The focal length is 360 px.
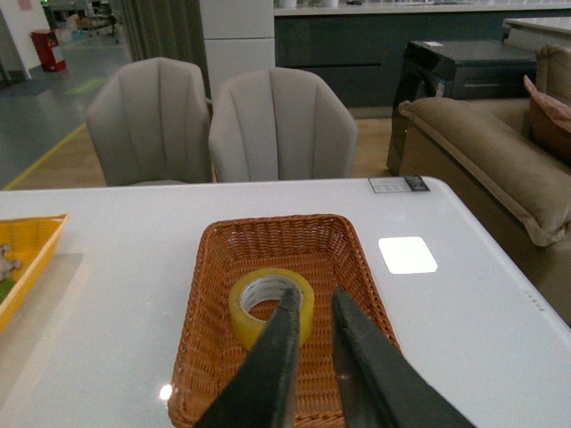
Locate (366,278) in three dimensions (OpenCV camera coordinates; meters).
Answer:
(0.110, 0.083, 0.486)

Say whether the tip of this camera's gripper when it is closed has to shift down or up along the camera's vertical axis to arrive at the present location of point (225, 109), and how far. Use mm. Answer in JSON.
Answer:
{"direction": "up", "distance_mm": 352}

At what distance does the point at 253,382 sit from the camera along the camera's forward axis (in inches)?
2.52

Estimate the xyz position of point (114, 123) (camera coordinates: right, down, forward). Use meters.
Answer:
(-0.652, -0.361, 1.346)

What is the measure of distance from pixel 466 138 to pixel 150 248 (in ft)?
3.605

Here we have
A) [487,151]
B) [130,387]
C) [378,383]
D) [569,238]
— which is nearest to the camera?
[378,383]

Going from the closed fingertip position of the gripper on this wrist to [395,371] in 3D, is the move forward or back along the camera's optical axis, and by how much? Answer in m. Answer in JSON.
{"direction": "back", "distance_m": 0.033}

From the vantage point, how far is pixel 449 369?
459mm

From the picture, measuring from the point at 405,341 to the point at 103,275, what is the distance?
1.624ft

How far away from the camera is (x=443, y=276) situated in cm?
59.8

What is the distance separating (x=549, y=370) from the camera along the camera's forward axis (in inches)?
18.07

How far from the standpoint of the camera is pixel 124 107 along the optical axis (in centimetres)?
134.6

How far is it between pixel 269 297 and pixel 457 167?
1.041m

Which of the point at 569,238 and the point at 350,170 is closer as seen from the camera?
the point at 569,238

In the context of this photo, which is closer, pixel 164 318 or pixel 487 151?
pixel 164 318

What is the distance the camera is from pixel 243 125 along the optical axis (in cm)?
112.4

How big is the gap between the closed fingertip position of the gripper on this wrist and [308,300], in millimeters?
369

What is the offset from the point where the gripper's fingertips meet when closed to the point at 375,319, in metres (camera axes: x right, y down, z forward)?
(0.103, 0.103, 0.338)

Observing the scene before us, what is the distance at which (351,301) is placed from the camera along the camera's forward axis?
9.0 centimetres

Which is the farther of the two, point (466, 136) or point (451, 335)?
point (466, 136)

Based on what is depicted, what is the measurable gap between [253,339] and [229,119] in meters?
0.804

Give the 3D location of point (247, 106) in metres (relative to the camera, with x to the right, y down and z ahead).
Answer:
(-0.119, -0.348, 1.108)

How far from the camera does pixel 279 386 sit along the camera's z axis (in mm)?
63

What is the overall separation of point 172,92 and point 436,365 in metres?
1.217

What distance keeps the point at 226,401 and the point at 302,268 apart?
1.727 ft

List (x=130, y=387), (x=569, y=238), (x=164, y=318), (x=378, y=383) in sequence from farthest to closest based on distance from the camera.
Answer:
1. (x=569, y=238)
2. (x=164, y=318)
3. (x=130, y=387)
4. (x=378, y=383)

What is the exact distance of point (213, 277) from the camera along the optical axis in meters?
0.535
